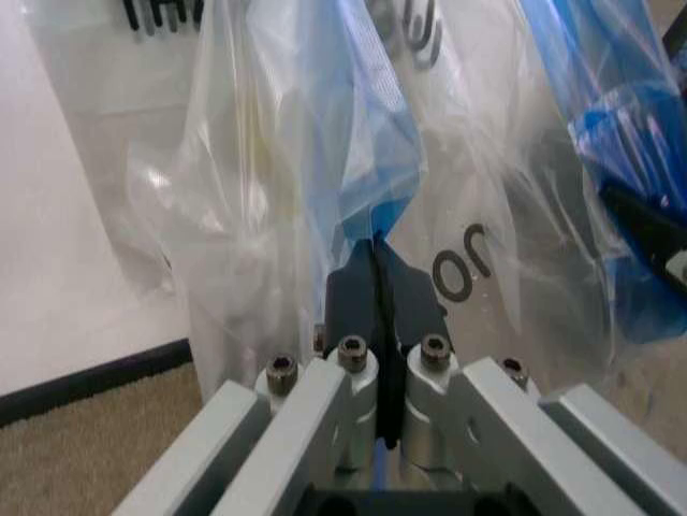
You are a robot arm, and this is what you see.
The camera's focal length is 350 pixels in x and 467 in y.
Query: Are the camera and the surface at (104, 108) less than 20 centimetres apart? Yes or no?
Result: No.
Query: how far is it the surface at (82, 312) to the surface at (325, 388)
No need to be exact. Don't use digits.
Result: Forty-eight centimetres.
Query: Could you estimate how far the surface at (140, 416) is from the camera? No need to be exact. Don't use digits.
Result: Fifty-three centimetres.
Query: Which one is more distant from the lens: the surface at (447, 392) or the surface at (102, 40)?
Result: The surface at (102, 40).
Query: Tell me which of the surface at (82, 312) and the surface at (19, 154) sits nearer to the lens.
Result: The surface at (19, 154).
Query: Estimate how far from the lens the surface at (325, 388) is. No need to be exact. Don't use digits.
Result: Seven centimetres.
